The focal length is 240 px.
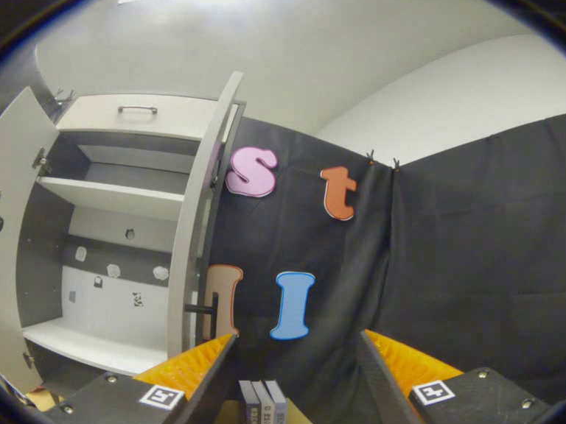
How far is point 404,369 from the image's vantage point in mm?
78

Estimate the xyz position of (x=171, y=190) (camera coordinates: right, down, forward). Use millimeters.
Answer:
(-370, -90, 719)

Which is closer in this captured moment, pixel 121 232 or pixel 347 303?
pixel 121 232

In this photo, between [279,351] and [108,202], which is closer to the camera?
[108,202]

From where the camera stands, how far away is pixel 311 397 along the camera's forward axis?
2.403 feet

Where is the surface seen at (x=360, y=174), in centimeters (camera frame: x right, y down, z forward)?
(36.2, -20.7, 106.3)

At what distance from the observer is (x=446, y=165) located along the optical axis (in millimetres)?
787

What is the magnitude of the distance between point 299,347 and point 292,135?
104.7 cm

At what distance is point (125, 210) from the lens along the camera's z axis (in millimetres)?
602

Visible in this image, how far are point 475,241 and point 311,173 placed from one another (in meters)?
0.715

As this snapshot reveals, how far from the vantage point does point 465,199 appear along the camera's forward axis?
67.3 cm

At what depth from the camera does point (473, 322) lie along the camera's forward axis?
482 mm

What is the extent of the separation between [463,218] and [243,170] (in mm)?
850

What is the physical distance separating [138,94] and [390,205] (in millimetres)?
1104

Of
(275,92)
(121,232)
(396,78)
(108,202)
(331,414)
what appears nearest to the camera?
(108,202)

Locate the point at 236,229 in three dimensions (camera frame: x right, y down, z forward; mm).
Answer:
(-167, 69, 837)

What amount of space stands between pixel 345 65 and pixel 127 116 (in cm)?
161.4

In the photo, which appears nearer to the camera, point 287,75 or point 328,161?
point 328,161

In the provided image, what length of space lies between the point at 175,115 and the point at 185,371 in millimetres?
600

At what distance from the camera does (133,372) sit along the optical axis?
0.314 m

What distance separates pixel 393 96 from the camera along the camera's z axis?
1392 mm

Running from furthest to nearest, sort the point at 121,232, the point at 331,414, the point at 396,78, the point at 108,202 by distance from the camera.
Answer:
the point at 396,78 > the point at 331,414 > the point at 121,232 > the point at 108,202

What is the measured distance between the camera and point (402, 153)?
117.2cm
